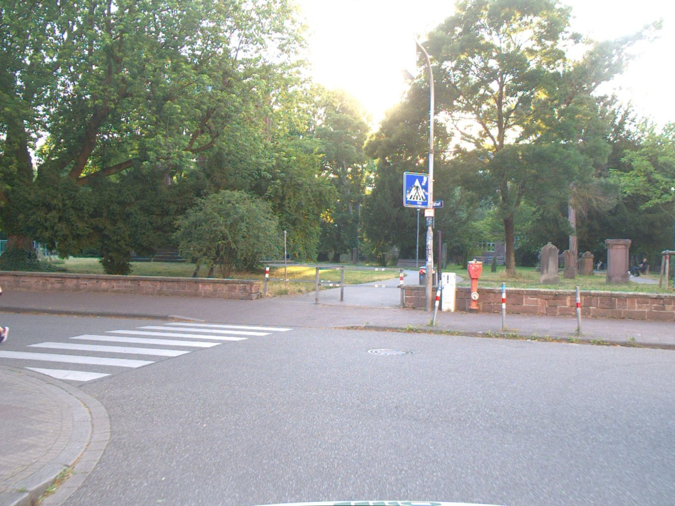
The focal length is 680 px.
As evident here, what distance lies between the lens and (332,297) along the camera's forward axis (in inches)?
763

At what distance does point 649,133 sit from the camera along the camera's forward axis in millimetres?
20997

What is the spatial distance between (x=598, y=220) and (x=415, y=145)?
24505 millimetres

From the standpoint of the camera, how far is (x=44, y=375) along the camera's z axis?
28.7ft

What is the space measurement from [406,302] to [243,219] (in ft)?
20.0

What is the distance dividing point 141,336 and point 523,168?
74.4ft

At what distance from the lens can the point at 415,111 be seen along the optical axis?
33655 mm

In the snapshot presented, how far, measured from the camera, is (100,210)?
78.7 ft

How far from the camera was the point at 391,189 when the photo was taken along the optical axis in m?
60.5

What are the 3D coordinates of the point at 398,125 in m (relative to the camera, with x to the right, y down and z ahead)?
(3.02, -6.01, 33.59)

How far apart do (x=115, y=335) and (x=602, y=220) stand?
47.0 metres

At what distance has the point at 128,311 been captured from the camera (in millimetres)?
16995

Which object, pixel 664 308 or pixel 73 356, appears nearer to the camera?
pixel 73 356

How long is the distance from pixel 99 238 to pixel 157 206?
2.38m

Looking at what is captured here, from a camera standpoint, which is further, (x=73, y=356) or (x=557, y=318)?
(x=557, y=318)

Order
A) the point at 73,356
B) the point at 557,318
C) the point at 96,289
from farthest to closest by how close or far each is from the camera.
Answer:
the point at 96,289 → the point at 557,318 → the point at 73,356

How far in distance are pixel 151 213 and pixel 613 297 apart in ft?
48.6

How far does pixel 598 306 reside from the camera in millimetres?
16284

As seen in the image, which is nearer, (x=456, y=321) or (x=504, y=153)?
(x=456, y=321)

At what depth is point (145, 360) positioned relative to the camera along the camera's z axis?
972cm

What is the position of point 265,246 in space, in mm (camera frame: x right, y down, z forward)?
(-2251, -212, 21290)

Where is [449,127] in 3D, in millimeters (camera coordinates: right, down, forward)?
(5636, -5992, 33950)

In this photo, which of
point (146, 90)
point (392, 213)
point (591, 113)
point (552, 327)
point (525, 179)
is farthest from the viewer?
point (392, 213)
